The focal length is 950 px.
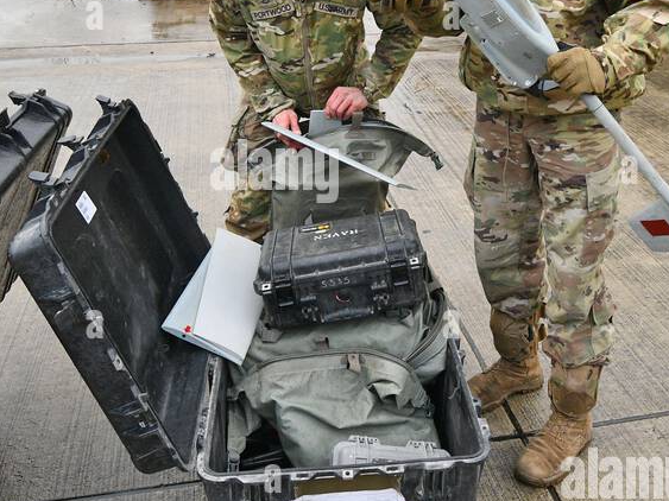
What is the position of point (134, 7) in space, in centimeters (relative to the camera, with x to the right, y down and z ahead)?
(-194, -236, 904)

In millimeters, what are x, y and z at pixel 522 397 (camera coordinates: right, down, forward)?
(574, 450, 2975)

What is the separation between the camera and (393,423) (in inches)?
87.8

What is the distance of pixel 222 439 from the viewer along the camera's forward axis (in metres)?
2.13

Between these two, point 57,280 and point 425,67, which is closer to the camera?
point 57,280

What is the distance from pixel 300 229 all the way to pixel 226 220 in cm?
78

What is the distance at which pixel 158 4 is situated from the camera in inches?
363

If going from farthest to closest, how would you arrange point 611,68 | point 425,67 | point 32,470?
point 425,67 → point 32,470 → point 611,68

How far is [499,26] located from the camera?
2169 mm

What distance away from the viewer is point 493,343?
3.07 meters

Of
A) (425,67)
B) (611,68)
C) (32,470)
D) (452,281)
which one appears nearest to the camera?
(611,68)

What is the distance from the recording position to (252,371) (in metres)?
2.27

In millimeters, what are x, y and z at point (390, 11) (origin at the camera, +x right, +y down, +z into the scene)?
(147, -644, 2544)

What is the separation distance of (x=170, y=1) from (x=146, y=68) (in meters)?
2.94

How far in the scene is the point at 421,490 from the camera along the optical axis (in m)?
1.97

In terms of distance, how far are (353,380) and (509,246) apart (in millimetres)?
729

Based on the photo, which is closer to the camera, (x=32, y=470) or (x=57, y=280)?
(x=57, y=280)

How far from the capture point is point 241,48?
3041mm

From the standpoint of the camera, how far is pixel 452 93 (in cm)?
628

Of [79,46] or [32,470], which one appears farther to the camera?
[79,46]

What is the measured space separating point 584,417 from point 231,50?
1.55 meters

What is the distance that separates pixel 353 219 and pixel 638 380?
1192 millimetres

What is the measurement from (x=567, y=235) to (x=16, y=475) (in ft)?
5.33
